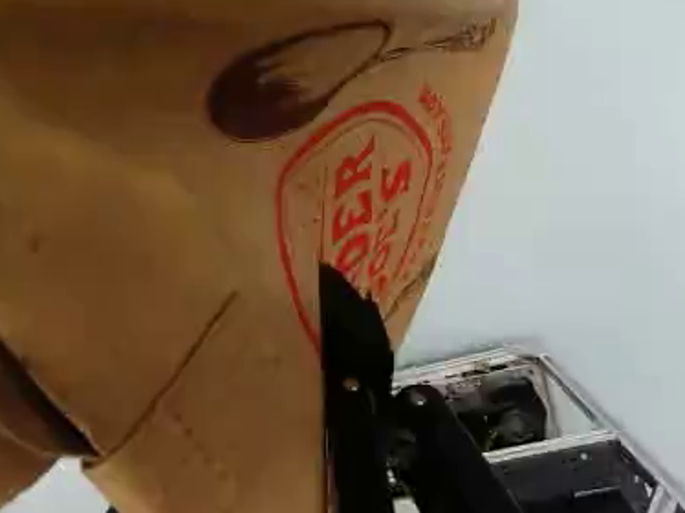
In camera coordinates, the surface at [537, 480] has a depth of 547 mm.
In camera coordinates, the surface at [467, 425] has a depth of 744 mm.
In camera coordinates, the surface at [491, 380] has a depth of 769 mm.
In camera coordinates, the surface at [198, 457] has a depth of 94 mm.
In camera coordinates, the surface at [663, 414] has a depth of 888 mm.
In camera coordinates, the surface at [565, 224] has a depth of 824 mm.
